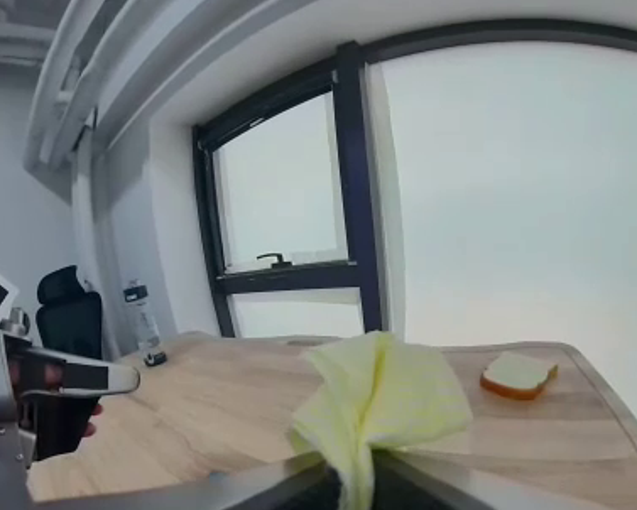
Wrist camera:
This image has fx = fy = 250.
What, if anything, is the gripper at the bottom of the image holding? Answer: The gripper is holding a bunched yellow cloth.
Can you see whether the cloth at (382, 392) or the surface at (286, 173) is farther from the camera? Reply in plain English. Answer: The surface at (286, 173) is farther.
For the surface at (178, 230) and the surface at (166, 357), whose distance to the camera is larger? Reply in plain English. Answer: The surface at (178, 230) is further.
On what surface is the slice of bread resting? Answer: The slice of bread is resting on the wooden tabletop.
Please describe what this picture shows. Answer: The picture shows a gripper holding a yellow cloth above a wooden table with a slice of bread and a bottle on it, with dark-framed windows behind and another mechanical device and a black chair at the left.
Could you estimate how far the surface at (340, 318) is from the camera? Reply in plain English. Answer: Approximately 107 cm.
